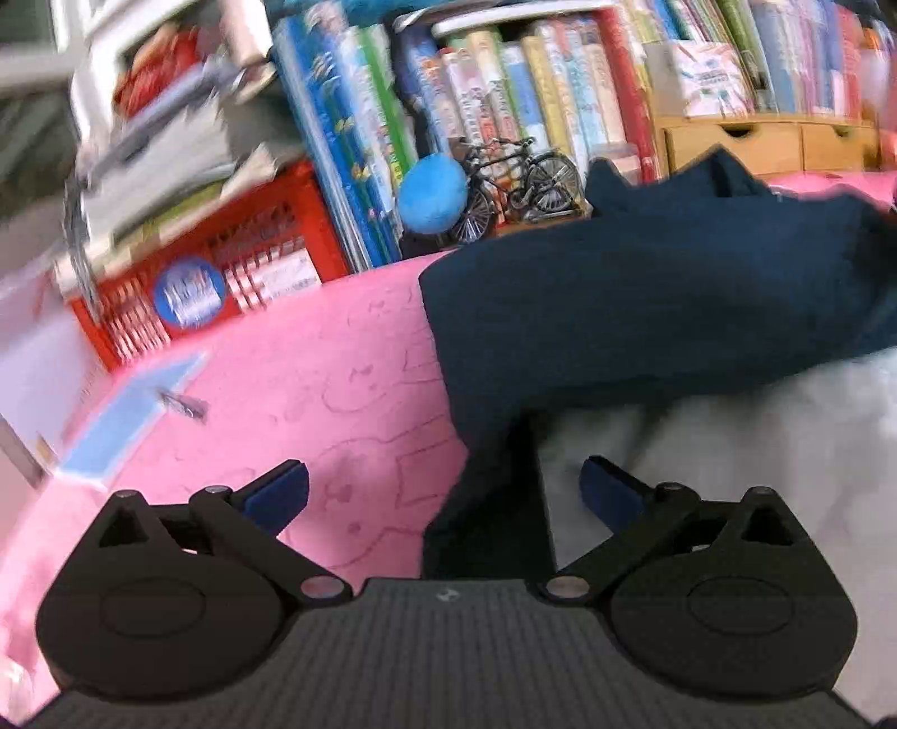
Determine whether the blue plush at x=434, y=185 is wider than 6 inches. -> No.
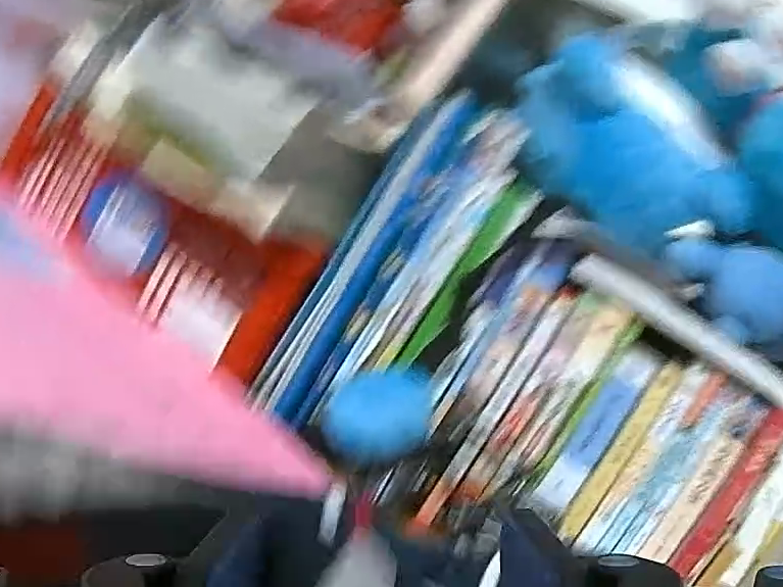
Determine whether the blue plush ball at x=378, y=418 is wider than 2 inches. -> Yes.
